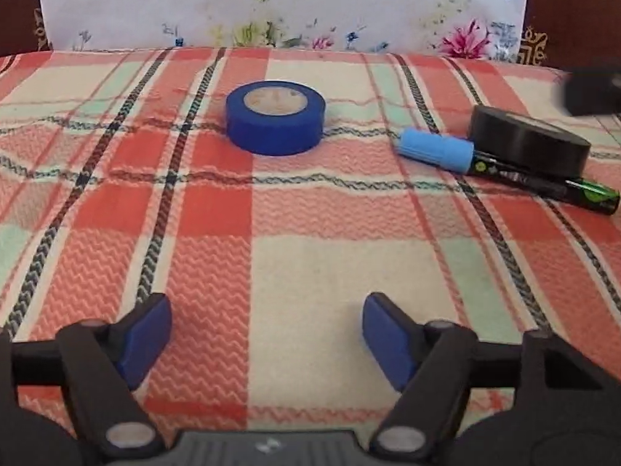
Should I advise someone starting from the black tape roll at pixel column 521, row 140 to search to the right in the image for the blue tape roll at pixel column 271, row 118?
no
If I crop a thin strip at a time from the left side, which of the blue tape roll at pixel column 271, row 118 or the black tape roll at pixel column 521, row 140 stays in the picture longer?
the black tape roll
